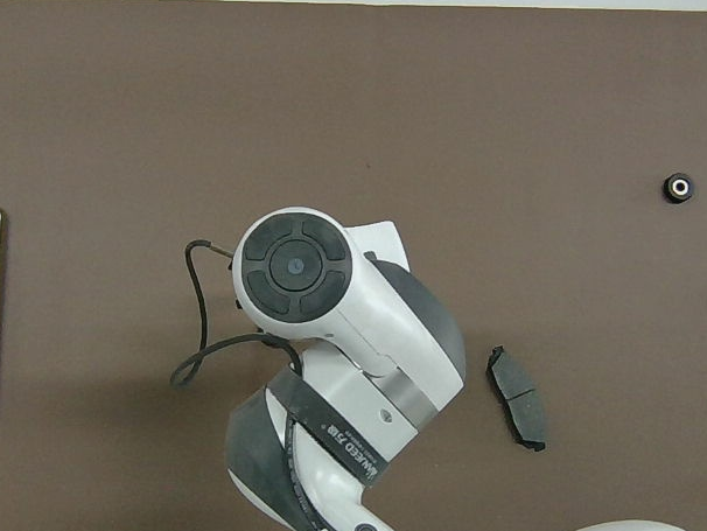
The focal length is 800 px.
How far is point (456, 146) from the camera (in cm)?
90.7
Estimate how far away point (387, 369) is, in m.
0.518
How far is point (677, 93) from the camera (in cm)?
92.3
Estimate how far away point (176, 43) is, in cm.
92.4
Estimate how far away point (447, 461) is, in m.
0.858
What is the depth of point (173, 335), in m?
0.878
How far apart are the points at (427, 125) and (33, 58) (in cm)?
46.0
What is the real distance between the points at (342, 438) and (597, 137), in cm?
56.0
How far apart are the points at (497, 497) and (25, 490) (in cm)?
50.3
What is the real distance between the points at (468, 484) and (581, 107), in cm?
44.6
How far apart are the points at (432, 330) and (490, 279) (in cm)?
37.5
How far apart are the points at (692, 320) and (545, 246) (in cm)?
18.1
